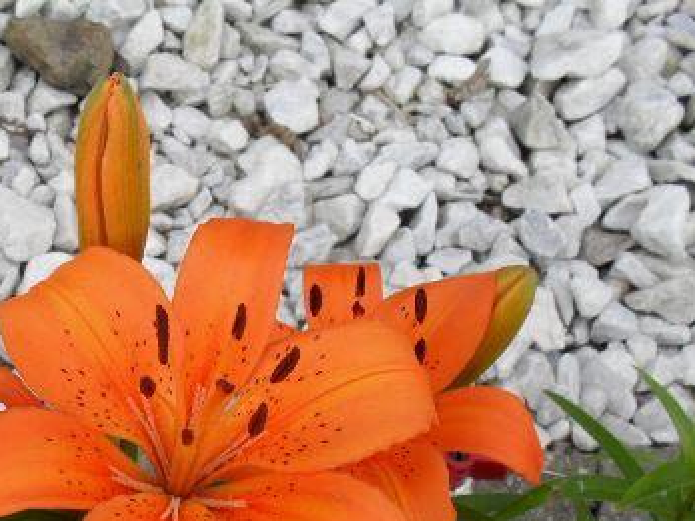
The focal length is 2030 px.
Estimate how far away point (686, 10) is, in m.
1.38
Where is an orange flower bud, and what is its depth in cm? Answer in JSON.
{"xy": [112, 168], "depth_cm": 57.9}
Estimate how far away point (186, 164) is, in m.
1.28
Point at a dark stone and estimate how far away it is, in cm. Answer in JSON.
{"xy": [62, 50], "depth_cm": 128.1}
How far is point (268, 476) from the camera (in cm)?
55.7
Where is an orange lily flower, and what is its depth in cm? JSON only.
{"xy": [192, 448], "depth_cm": 56.8}
